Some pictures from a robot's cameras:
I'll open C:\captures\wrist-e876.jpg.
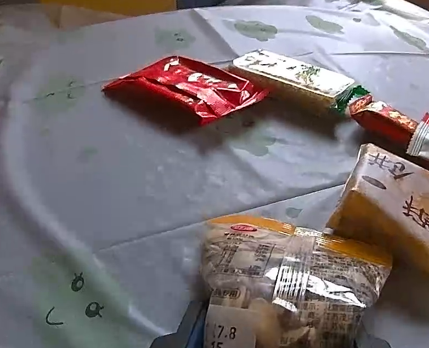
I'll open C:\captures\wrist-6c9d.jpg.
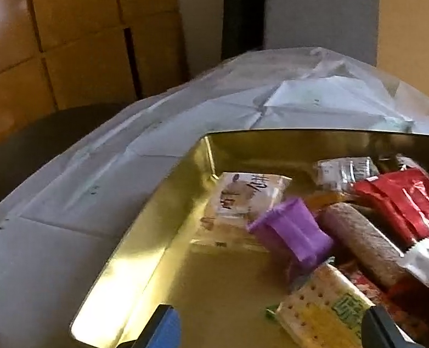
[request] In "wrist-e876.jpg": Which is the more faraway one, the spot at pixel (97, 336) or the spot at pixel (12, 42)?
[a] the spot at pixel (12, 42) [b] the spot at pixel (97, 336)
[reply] [a]
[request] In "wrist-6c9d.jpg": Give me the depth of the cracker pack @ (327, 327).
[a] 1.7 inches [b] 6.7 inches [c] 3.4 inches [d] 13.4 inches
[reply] [b]
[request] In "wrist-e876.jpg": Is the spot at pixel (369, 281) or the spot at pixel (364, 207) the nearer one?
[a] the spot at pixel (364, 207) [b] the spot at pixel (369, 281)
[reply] [b]
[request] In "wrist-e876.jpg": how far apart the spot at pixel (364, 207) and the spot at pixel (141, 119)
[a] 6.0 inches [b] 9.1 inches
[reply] [a]
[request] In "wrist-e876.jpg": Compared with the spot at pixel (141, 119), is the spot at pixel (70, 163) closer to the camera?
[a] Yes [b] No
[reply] [a]
